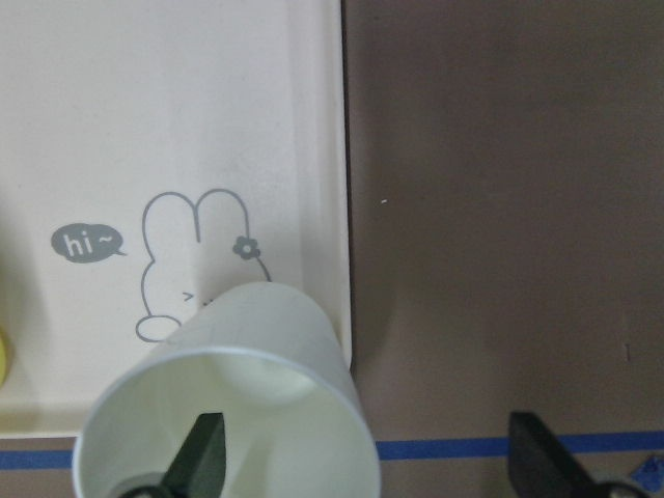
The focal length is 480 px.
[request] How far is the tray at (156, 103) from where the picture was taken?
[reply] 0.194m.
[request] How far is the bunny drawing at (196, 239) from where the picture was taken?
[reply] 0.208m.
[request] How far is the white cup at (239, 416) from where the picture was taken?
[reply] 0.206m.
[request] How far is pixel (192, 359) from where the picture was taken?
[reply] 0.200m.
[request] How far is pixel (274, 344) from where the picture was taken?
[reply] 0.144m.
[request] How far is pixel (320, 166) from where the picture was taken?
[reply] 0.199m.
